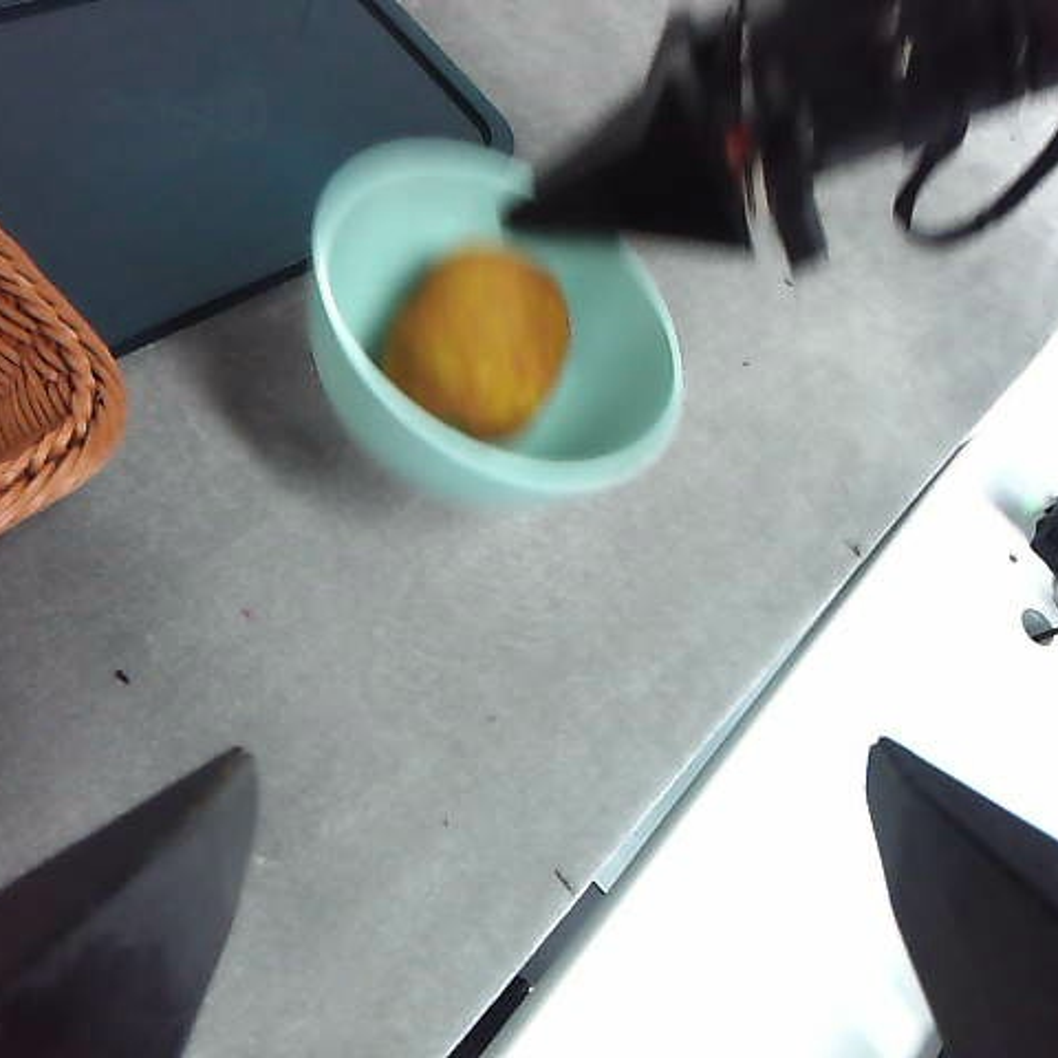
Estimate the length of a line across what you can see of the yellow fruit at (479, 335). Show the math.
Real span ~ 5.8 cm
Edges: (415, 293), (553, 384)
Apparent span = sqrt((553 - 415)**2 + (384 - 293)**2) = 165 px
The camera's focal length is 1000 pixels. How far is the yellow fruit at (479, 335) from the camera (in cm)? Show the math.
Distance = focal length * real span / apparent span = 1000 * 5.8 / 165 = 35.2 cm
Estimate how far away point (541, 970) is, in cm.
32.8
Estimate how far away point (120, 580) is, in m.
0.326
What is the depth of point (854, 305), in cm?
56.1
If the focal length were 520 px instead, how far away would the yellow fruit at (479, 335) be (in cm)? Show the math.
Distance = focal length * real span / apparent span = 520 * 5.8 / 165 = 18.3 cm
